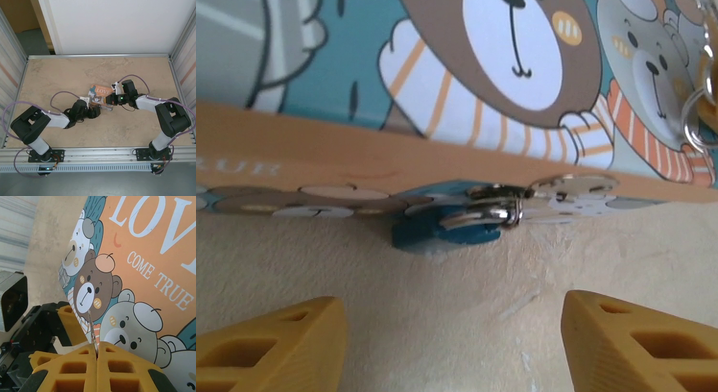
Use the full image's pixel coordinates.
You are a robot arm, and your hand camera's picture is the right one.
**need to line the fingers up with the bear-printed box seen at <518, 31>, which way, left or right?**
right

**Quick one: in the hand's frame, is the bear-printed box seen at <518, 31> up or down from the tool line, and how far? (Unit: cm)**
up 6.6

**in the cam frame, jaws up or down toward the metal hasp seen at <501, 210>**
up

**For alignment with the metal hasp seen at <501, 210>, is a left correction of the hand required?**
no

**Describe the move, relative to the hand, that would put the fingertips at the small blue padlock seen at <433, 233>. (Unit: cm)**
left 0.5, up 1.5, forward 1.1

